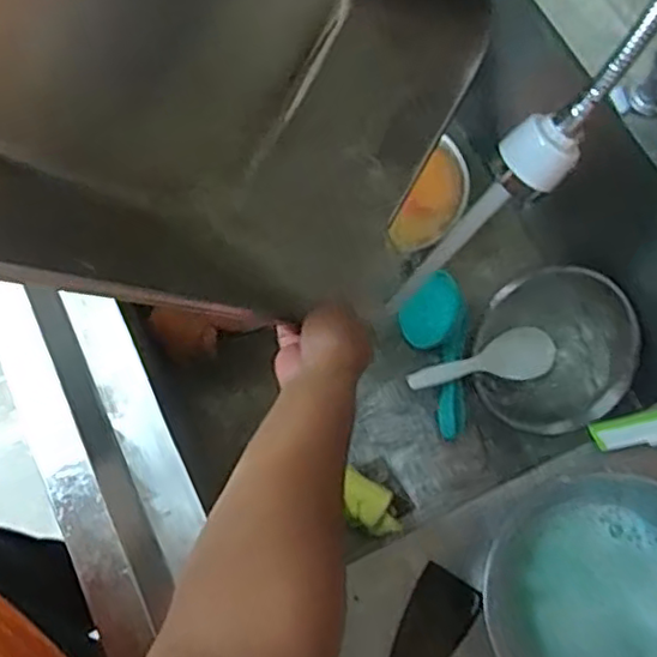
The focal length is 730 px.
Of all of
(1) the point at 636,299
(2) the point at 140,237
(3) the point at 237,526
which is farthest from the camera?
(1) the point at 636,299

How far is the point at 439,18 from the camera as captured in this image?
0.640 m

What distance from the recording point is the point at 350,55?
0.673 meters

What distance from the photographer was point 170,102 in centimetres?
67.7

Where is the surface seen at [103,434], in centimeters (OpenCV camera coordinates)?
(-18.4, 8.7, 59.5)

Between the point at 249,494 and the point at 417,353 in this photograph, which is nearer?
the point at 249,494

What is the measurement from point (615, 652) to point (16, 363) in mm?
1285

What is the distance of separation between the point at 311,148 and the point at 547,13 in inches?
12.21

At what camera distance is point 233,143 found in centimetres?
67.7

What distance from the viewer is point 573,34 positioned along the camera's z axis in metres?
0.765

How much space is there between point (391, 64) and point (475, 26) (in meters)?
0.080

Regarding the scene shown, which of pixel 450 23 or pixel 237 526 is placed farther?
pixel 450 23

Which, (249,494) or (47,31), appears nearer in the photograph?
(249,494)

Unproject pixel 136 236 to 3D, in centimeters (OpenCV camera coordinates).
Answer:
(-15.7, -7.5, 59.2)

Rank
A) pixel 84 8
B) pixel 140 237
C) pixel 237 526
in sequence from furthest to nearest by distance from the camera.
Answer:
pixel 84 8
pixel 140 237
pixel 237 526

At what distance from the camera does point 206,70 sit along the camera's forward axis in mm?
682

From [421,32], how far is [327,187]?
6.32 inches

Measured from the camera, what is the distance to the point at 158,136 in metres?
0.671

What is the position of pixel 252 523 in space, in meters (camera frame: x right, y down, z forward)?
(-0.045, 0.116, 0.433)

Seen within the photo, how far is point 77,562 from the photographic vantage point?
0.548 m

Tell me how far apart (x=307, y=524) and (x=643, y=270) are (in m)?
0.576

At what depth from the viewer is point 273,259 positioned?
0.611 meters

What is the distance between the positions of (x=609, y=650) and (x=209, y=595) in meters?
0.317
